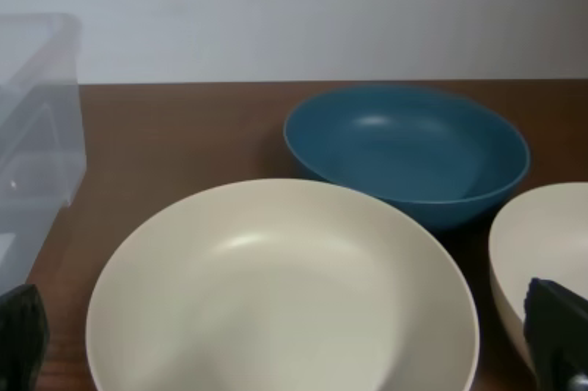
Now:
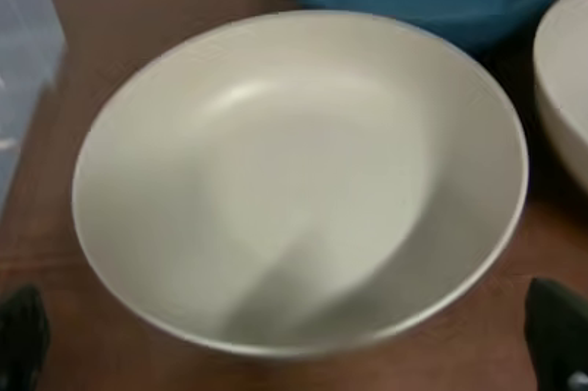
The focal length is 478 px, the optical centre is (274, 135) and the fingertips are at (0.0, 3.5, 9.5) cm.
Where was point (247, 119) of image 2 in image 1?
[244, 264]
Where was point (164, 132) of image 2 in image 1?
[172, 265]
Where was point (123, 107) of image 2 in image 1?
[141, 239]
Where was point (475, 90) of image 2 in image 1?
[440, 266]
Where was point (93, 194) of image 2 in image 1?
[106, 313]
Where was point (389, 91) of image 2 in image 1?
[369, 258]
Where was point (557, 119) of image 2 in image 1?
[503, 299]
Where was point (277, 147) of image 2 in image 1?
[269, 294]
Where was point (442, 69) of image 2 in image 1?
[413, 244]
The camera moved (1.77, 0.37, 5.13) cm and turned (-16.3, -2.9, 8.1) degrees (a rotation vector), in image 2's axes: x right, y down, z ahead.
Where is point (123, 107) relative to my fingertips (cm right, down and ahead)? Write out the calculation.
In image 1: (141, 239)
Lens distortion: small
Without the rotation = (141, 239) rotated by (16.3, 2.9, -8.1) degrees = (176, 117)
Shift in x = 176 - 123 = 53 px
Pixels from centre = 176 - 274 = -98 px
Depth = (focal length × move right - pixels from centre × move ahead) / shift = (478 × 1.77 - (-98) × 5.13) / 53 = (846.06 - (-502.74)) / 53 = 1348.8 / 53 = 25.4 cm
Right of the camera = (x - centre x) × depth / focal length = (123 - 274) × 25.4 / 478 = -8.0 cm
Down from the camera = (y - centre y) × depth / focal length = (107 - 135) × 25.4 / 478 = -1.5 cm
From the fingertips = (right, down, depth) - fingertips = (-8.0, -1.5, 25.4) - (0.0, 3.5, 9.5) = (-8.0, -5.0, 15.9) cm
Between the fingers? no
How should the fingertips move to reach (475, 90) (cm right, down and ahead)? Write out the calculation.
In image 1: (440, 266)
Lens distortion: small, but the parallax is too slight for a reliable depth
Estimated depth ≈ 23.1 cm
Right of the camera = (x - centre x) × depth / focal length = (475 - 274) × 23.1 / 478 = 9.7 cm
Down from the camera = (y - centre y) × depth / focal length = (90 - 135) × 23.1 / 478 = -2.2 cm
From the fingertips = (right, down, depth) - fingertips = (9.7, -2.2, 23.1) - (0.0, 3.5, 9.5) = (9.7, -5.7, 13.6) cm
Between the fingers? no
